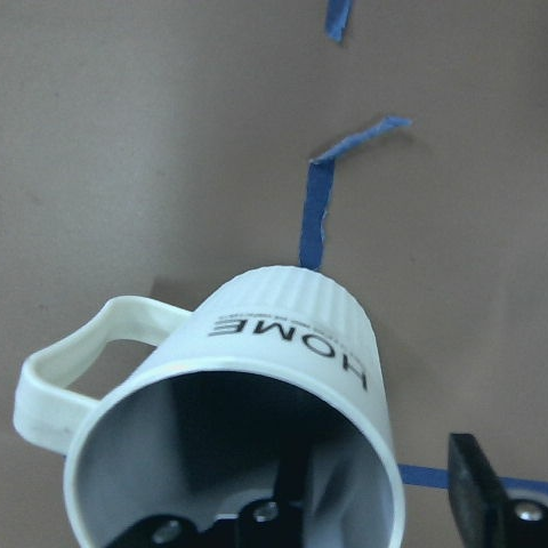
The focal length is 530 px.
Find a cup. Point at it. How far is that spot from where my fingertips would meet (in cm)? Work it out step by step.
Where the fingertips would meet: pixel (378, 466), depth ≈ 16.0 cm
Cup: pixel (155, 459), depth ≈ 16.8 cm
Forward = object depth − fingertip depth = 16.8 − 16.0 = 0.8 cm
Right of the fingertips ≈ -7.0 cm
Down from the fingertips ≈ 0.1 cm
Distance = √(forward² + right² + down²) = √(0.8² + (-7.0)² + 0.1²) = 7.0 cm
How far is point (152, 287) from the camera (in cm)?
21.6
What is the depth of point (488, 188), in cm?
20.1
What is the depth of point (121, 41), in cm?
19.0
